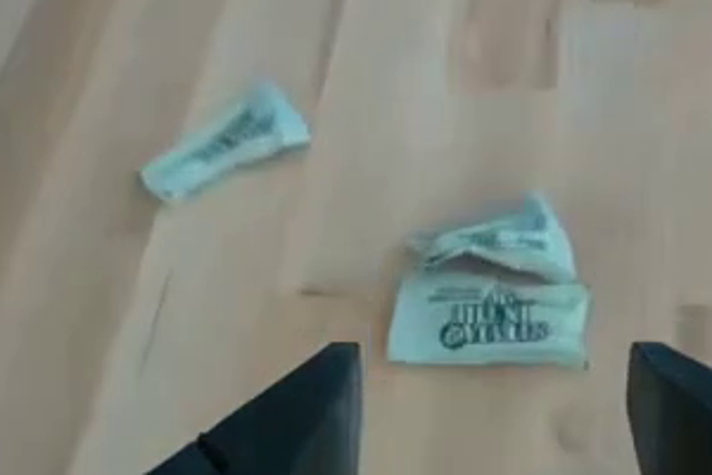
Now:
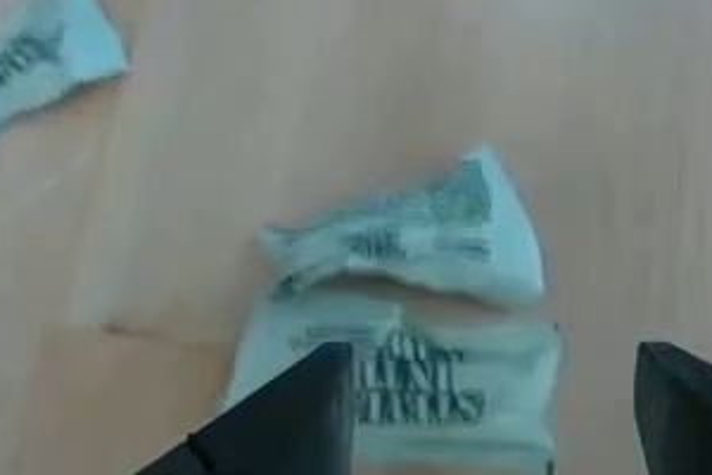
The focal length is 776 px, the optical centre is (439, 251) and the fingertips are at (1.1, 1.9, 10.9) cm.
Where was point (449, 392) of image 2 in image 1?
[528, 323]
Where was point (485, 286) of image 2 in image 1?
[543, 268]
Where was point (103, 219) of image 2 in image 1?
[300, 227]
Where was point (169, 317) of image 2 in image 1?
[345, 285]
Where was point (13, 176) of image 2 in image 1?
[237, 200]
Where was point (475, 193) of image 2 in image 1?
[538, 215]
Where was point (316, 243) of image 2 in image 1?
[449, 238]
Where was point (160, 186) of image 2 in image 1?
[337, 209]
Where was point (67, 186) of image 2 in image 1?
[276, 207]
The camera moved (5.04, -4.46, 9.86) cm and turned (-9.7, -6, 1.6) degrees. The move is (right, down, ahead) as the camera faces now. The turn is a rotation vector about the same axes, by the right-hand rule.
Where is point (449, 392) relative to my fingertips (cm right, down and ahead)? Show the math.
Same point in image 1: (528, 323)
Lens distortion: small
Corrected for the turn = (528, 323) rotated by (9.7, 6, -1.6) degrees = (612, 188)
Disparity in y = 188 - 392 = -204 px
Pixels from centre = 188 - 251 = -63 px
Depth = (focal length * move down - pixels from centre * move ahead) / disparity = (776 * (-4.46) - (-63) * 9.86) / (-204) = (-3460.96 - (-621.18)) / (-204) = -2839.78 / (-204) = 13.9 cm
Right of the camera = (x - centre x) * depth / focal length = (449 - 439) * 13.9 / 776 = 0.2 cm
Down from the camera = (y - centre y) * depth / focal length = (392 - 251) * 13.9 / 776 = 2.5 cm
From the fingertips = (right, down, depth) - fingertips = (0.2, 2.5, 13.9) - (1.1, 1.9, 10.9) = (-0.9, 0.6, 3.0) cm
Is that point where the fingertips would close? no
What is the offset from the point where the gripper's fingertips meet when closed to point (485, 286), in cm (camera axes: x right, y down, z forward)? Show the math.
Same point in image 1: (543, 268)
Lens distortion: small
Corrected for the turn = (543, 268) rotated by (9.7, 6, -1.6) degrees = (628, 131)
Disparity in y = 131 - 286 = -155 px
Pixels from centre = 131 - 251 = -120 px
Depth = (focal length * move down - pixels from centre * move ahead) / disparity = (776 * (-4.46) - (-120) * 9.86) / (-155) = (-3460.96 - (-1183.2)) / (-155) = -2277.76 / (-155) = 14.7 cm
Right of the camera = (x - centre x) * depth / focal length = (485 - 439) * 14.7 / 776 = 0.9 cm
Down from the camera = (y - centre y) * depth / focal length = (286 - 251) * 14.7 / 776 = 0.7 cm
From the fingertips = (right, down, depth) - fingertips = (0.9, 0.7, 14.7) - (1.1, 1.9, 10.9) = (-0.2, -1.2, 3.8) cm
Is that point where the fingertips would close? no
